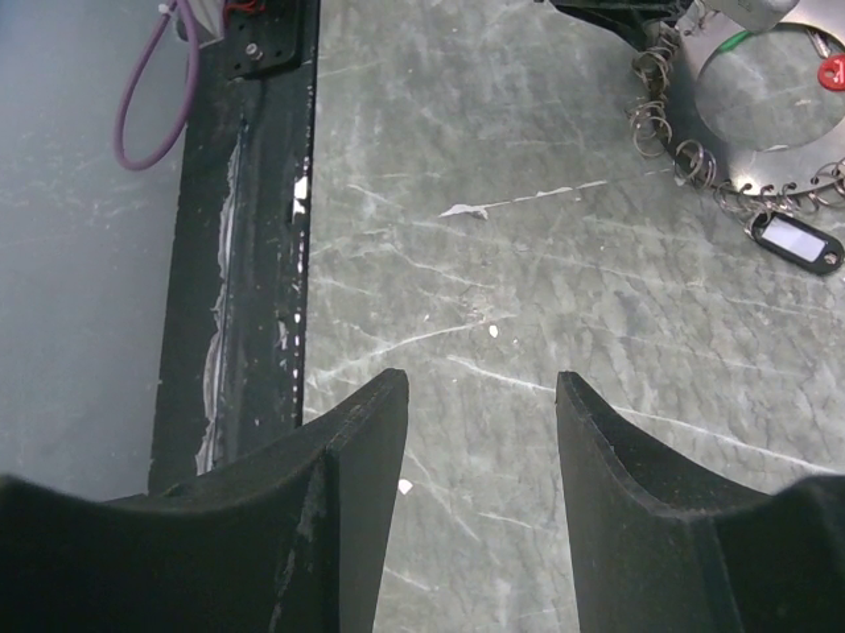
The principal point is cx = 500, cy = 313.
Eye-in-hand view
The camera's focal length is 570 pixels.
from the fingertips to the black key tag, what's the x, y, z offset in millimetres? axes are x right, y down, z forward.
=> (166, -57, 157)
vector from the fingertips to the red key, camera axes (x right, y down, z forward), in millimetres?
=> (201, -160, 180)
